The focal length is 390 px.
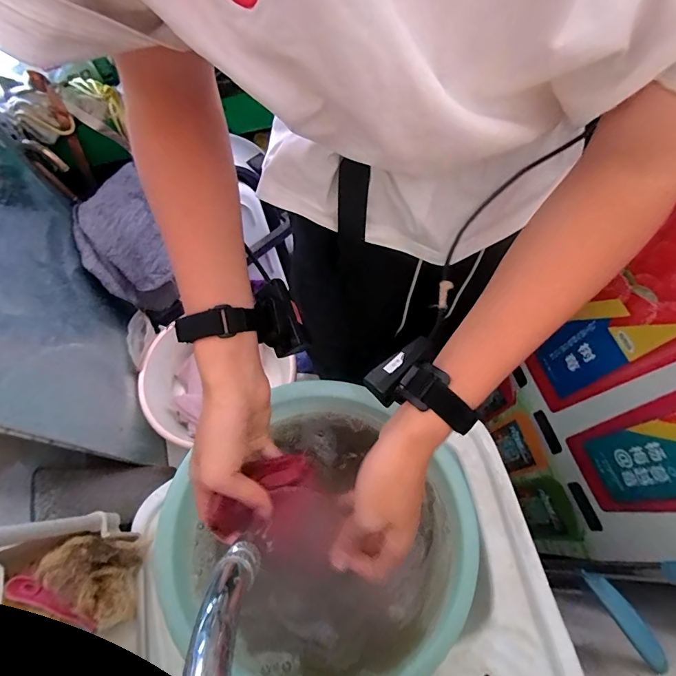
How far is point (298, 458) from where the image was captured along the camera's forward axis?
363 mm

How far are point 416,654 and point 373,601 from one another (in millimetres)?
60

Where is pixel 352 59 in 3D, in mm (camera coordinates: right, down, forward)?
(7, -139, 197)

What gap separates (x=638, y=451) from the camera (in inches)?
20.49

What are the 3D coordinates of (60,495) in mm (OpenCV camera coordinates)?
(-446, 254, 635)

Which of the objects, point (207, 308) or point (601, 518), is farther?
point (601, 518)

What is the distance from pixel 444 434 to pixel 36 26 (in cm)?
35.0

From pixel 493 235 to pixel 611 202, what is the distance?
0.19 metres

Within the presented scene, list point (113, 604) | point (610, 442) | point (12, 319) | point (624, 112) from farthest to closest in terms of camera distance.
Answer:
point (12, 319) → point (610, 442) → point (113, 604) → point (624, 112)

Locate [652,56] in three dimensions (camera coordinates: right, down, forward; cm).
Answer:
(17.0, -15.2, 21.4)

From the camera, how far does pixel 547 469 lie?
73.3 cm

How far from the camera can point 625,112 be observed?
0.25 metres

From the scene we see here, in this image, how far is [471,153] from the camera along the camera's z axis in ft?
0.95

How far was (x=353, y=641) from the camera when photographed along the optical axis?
40.7 cm

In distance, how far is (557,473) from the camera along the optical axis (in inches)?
27.80

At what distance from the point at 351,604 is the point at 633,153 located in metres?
0.48

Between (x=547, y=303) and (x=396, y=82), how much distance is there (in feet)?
0.62

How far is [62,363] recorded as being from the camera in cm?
88.9

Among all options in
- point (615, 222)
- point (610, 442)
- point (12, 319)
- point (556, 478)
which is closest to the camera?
point (615, 222)

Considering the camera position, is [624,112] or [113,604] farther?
[113,604]

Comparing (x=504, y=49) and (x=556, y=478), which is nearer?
(x=504, y=49)

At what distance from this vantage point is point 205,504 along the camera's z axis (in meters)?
0.35

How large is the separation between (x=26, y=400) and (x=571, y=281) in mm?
1005
